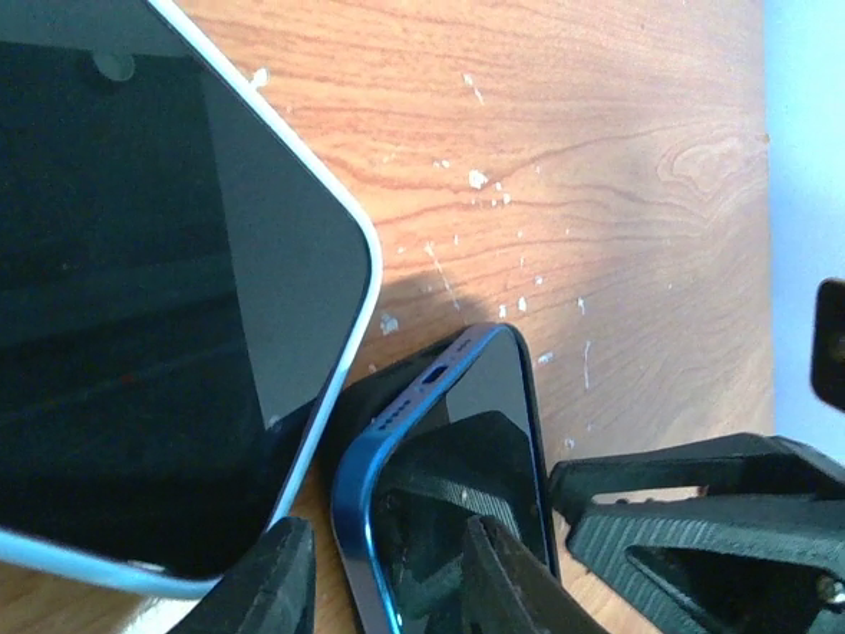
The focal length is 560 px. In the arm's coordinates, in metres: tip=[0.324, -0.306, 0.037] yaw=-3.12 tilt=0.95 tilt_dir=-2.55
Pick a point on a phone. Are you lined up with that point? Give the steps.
Phone: pixel (451, 452)
Spot straight below the gripper: (362, 543)
Offset right in the image ≈ 0.029 m
Offset up in the image ≈ 0.011 m
Image right, in the arm's axes = (cos(yaw), sin(yaw)) = (cos(-3.12), sin(-3.12)) = (-1.000, -0.022)
Image up, in the arm's axes = (-sin(yaw), cos(yaw)) = (0.022, -1.000)
Move = offset right × image right + offset up × image up = 0.029 × (-1.000, -0.022) + 0.011 × (0.022, -1.000) = (-0.029, -0.012) m
New position = tip + move = (0.324, -0.306) + (-0.029, -0.012) = (0.295, -0.318) m
Length of the move = √((-0.029)² + (-0.012)²) = 0.031 m
Lined up (within 0.02 m)? 0.031 ≥ 0.02, so no
